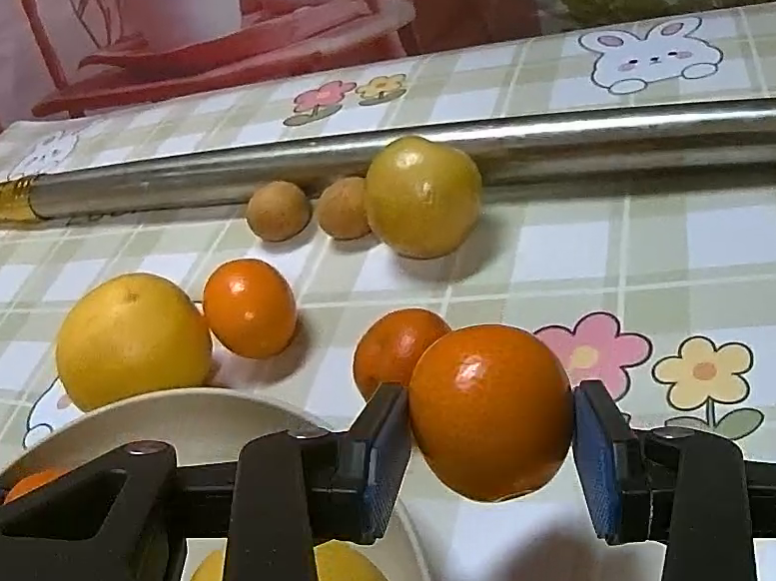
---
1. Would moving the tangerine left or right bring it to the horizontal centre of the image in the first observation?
right
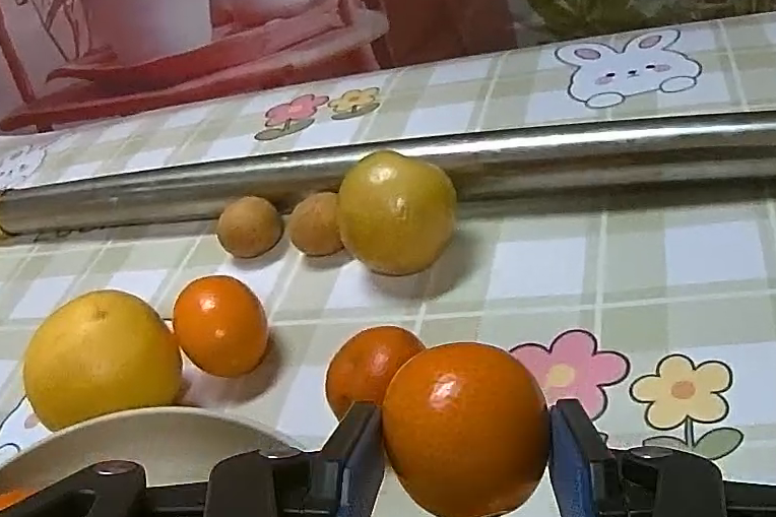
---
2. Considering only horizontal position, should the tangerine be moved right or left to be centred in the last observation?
right
